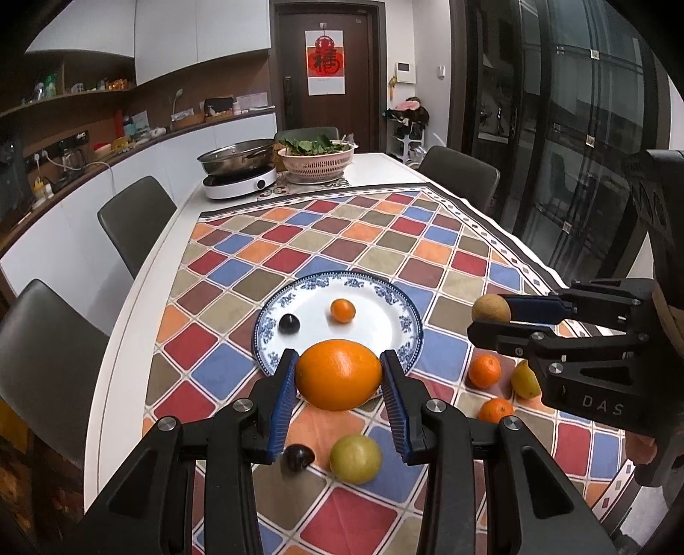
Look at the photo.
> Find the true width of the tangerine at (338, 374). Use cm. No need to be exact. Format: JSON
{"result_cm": 4}
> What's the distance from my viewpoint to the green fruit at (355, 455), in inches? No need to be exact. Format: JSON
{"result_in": 7}
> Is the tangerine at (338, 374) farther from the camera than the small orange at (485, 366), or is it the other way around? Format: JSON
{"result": "small orange"}
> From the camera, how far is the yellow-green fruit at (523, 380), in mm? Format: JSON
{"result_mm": 233}
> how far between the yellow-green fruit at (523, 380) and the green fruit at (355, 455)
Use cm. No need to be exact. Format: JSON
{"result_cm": 21}
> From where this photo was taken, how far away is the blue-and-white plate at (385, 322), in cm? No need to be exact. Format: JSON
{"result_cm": 35}
